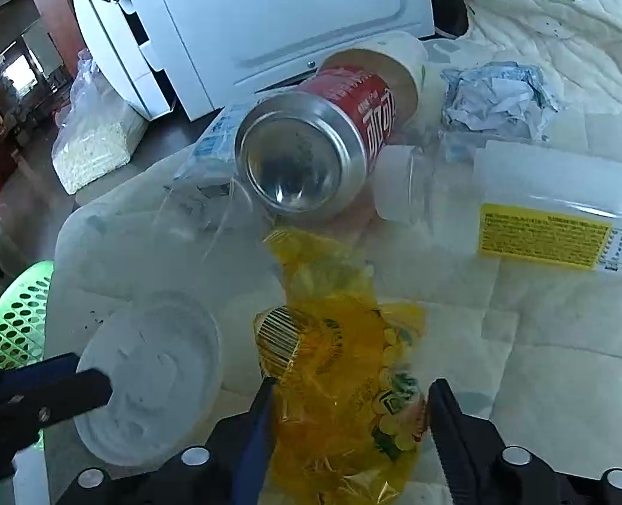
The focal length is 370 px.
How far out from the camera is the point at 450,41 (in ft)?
1.022

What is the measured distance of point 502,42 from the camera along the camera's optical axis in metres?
0.290

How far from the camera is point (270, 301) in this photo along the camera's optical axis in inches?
7.31

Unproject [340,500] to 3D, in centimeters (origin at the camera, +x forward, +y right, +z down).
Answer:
(10.7, 0.8, 8.6)

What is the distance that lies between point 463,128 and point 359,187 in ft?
0.293

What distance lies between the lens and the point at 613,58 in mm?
181

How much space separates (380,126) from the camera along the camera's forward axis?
18.3 cm

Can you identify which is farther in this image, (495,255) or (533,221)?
(495,255)

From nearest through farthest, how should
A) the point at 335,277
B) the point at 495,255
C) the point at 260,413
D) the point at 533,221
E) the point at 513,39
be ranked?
the point at 260,413, the point at 335,277, the point at 533,221, the point at 495,255, the point at 513,39

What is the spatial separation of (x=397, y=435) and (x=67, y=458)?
0.192m

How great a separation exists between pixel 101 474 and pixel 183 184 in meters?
0.175

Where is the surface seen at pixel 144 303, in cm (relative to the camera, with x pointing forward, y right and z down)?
(19.1, -9.4, 2.6)

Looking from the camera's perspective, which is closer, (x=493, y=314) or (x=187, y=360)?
(x=493, y=314)

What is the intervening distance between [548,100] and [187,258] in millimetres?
240

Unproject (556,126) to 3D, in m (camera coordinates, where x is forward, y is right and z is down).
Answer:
(0.220, 0.179, -0.102)

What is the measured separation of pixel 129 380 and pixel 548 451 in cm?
20.2

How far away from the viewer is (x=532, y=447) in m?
0.106

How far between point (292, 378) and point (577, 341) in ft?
0.404

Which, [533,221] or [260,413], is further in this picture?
[533,221]

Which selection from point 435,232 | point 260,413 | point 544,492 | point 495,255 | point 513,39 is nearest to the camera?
point 544,492

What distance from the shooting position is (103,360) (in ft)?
0.572

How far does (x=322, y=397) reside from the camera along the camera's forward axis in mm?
102

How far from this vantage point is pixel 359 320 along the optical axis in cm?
11.1
